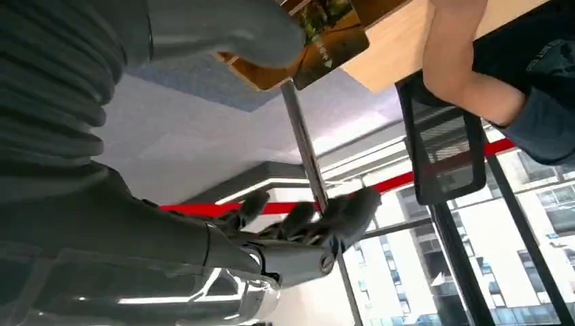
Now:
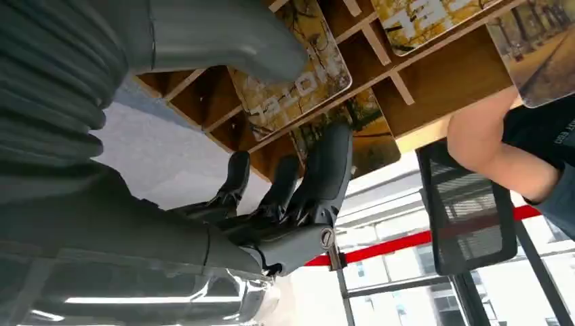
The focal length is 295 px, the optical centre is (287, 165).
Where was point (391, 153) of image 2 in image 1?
[362, 43]
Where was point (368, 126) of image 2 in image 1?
[341, 21]
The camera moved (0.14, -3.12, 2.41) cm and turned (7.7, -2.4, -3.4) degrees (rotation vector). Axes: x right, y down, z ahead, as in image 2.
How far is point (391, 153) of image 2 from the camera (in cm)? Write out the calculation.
Same point in image 1: (362, 43)
Lens distortion: small
Without the rotation = (362, 43) rotated by (-7.7, 2.4, 3.4) degrees = (377, 91)
Disparity in y = 91 − 153 = -62 px
Pixels from centre = 91 − 165 = -74 px
Depth = (focal length × move down − pixels from centre × move ahead) / disparity = (295 × (-3.12) − (-74) × 2.41) / (-62) = (-920.4 − (-178.34)) / (-62) = -742.06 / (-62) = 12.0 cm
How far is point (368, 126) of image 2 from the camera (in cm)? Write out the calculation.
Same point in image 1: (341, 21)
Lens distortion: small
Without the rotation = (341, 21) rotated by (-7.7, 2.4, 3.4) degrees = (358, 70)
Disparity in y = 70 − 126 = -56 px
Pixels from centre = 70 − 165 = -95 px
Depth = (focal length × move down − pixels from centre × move ahead) / disparity = (295 × (-3.12) − (-95) × 2.41) / (-56) = (-920.4 − (-228.95)) / (-56) = -691.45 / (-56) = 12.3 cm
